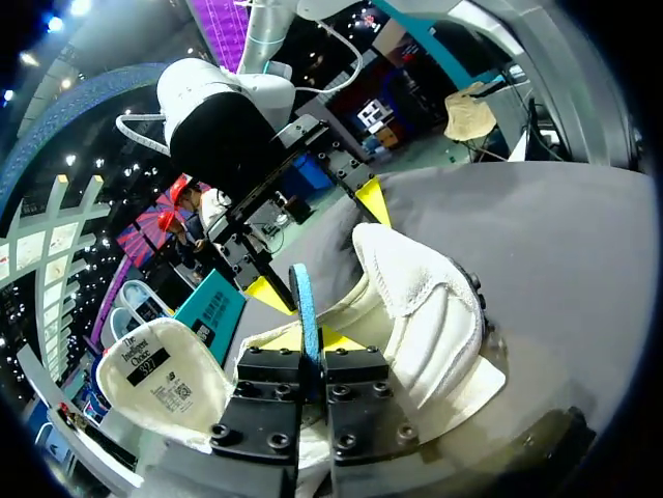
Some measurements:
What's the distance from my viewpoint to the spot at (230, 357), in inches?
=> 16 in
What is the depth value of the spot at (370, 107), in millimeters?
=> 4248 mm
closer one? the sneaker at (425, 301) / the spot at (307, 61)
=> The sneaker at (425, 301)
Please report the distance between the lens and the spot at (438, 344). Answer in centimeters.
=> 8 cm
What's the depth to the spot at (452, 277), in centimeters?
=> 8 cm
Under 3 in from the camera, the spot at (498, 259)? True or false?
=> False
